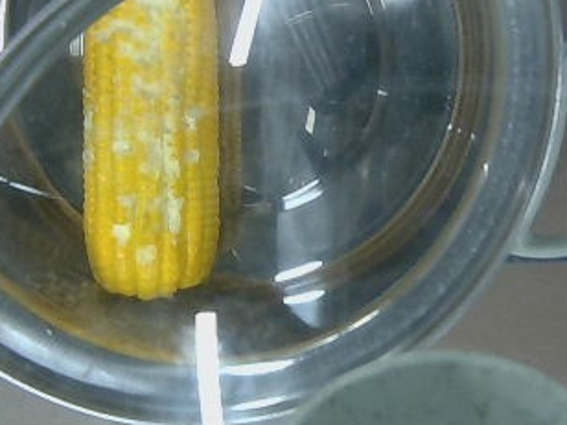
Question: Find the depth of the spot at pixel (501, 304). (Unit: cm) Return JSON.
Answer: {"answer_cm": 40.6}

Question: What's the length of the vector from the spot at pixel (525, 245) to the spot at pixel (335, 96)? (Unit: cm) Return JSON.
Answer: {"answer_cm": 12.1}

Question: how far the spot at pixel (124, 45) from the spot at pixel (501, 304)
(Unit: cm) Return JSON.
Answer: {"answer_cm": 21.5}

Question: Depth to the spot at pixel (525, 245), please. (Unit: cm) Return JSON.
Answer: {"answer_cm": 27.2}

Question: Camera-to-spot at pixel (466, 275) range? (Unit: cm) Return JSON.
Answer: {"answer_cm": 27.4}

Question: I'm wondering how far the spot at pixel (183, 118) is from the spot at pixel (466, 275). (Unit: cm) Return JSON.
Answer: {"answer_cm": 11.9}

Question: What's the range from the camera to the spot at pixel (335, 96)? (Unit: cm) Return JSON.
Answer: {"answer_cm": 36.1}

